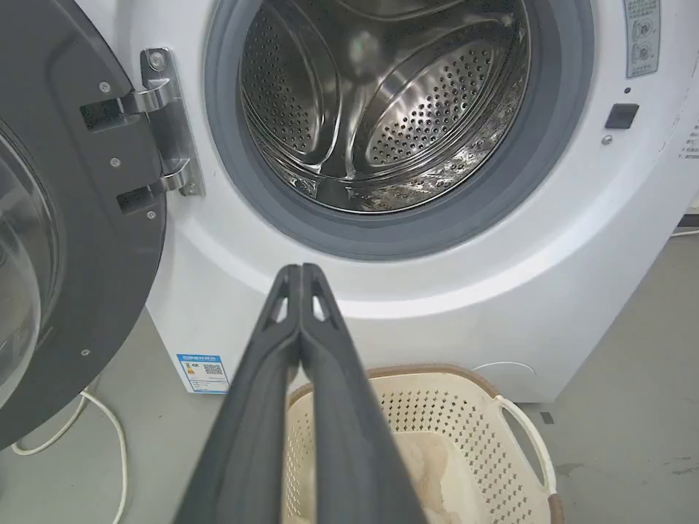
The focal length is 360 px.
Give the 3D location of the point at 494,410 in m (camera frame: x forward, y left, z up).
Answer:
(0.481, -0.183, -0.192)

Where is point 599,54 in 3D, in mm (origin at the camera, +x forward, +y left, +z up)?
(301, -204, 170)

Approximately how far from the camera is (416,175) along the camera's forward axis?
0.496 metres

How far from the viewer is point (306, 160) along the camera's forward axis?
1.516ft

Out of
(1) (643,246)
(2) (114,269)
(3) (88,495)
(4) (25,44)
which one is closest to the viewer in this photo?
(4) (25,44)

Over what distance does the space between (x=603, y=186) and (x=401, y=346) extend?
0.970ft

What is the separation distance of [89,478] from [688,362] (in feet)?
3.506

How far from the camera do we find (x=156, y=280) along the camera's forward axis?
418 mm

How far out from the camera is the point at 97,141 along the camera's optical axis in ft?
0.815

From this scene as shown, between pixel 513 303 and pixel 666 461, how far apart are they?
0.402 metres

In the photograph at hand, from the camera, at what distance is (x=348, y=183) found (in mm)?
484

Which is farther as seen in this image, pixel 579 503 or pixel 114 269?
pixel 579 503

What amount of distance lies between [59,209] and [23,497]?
53.6 centimetres

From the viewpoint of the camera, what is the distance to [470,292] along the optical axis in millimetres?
455

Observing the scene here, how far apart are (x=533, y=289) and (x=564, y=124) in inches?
7.41

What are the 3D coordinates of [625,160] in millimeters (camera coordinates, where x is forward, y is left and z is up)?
(358, -262, 97)

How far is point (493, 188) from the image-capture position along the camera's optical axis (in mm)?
400

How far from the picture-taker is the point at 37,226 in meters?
0.240

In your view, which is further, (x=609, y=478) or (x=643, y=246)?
(x=609, y=478)

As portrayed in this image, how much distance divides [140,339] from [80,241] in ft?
1.667

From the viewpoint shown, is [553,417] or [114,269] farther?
[553,417]

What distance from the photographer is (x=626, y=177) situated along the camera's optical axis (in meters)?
0.363

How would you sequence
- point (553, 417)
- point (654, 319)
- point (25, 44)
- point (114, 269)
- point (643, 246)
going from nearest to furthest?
point (25, 44)
point (114, 269)
point (643, 246)
point (553, 417)
point (654, 319)
